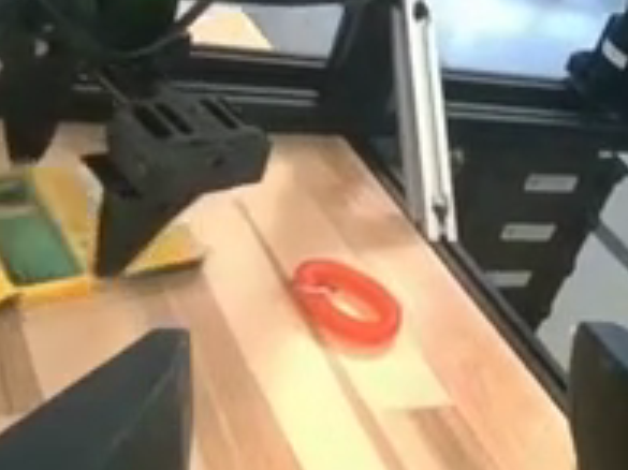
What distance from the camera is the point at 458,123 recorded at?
68.4 centimetres

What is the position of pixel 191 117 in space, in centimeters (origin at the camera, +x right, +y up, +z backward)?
(-4.5, 4.4, -38.4)

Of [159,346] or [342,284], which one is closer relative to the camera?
[159,346]

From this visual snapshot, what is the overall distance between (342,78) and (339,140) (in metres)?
0.04

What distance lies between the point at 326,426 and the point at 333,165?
0.23 meters

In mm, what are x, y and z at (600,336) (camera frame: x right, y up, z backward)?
(28, -10, -102)

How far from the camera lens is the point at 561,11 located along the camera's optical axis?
364.8 cm

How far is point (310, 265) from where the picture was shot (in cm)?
50.9

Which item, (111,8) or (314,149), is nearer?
(111,8)

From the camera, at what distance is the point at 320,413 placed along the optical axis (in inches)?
17.10

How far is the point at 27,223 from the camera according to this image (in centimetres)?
46.6

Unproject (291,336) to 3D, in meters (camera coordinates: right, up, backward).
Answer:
(-0.010, -0.045, -0.472)

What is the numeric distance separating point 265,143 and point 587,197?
43.6cm

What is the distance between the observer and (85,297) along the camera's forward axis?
1.478 feet

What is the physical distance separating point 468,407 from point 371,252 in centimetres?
11.5

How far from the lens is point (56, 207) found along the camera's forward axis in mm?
483

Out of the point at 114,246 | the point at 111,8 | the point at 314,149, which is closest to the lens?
the point at 111,8

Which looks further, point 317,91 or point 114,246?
point 317,91

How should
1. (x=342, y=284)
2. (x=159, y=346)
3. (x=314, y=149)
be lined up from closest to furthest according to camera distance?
(x=159, y=346), (x=342, y=284), (x=314, y=149)

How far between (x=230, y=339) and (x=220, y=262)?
56 mm

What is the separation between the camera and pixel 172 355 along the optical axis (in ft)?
0.31

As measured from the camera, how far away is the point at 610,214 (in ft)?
8.95

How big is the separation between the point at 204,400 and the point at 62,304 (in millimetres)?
76
